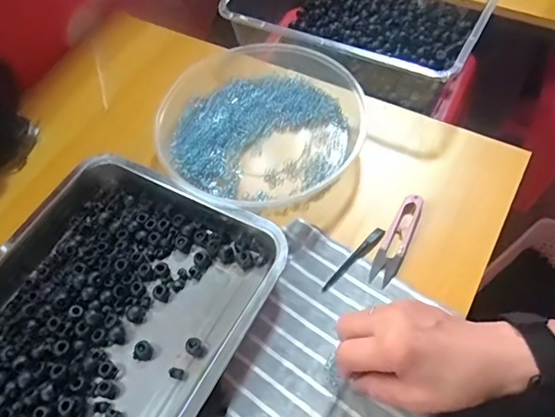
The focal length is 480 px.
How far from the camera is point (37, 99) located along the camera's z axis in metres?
0.607

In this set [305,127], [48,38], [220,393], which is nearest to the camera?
[220,393]

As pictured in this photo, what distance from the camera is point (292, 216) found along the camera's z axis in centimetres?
49.5

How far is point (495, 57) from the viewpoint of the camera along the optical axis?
937mm

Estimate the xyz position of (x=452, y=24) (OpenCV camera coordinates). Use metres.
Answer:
(0.254, -0.268, 0.703)

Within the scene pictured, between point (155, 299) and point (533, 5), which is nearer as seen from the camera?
point (155, 299)

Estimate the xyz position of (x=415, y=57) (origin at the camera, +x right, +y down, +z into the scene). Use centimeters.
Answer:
(18.9, -20.7, 66.2)

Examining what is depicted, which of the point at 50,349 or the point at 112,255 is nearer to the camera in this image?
the point at 50,349

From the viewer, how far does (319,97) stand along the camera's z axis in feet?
1.839

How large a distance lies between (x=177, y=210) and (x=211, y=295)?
97mm

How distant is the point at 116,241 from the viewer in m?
0.477

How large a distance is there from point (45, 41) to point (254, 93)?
284 mm

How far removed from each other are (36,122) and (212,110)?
8.84 inches

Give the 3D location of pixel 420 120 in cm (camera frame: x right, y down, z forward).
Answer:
(16.0, -9.8, 53.8)

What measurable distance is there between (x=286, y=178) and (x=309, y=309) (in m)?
0.146

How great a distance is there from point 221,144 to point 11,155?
250mm

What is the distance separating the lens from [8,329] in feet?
1.421

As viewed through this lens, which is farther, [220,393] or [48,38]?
[48,38]

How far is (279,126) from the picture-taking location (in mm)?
547

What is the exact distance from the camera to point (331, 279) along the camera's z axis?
452 millimetres

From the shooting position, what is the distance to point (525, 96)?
0.969 m

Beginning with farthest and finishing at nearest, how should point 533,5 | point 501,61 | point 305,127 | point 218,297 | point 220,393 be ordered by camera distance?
point 501,61 > point 533,5 > point 305,127 > point 218,297 > point 220,393

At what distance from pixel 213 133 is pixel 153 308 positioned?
0.674ft
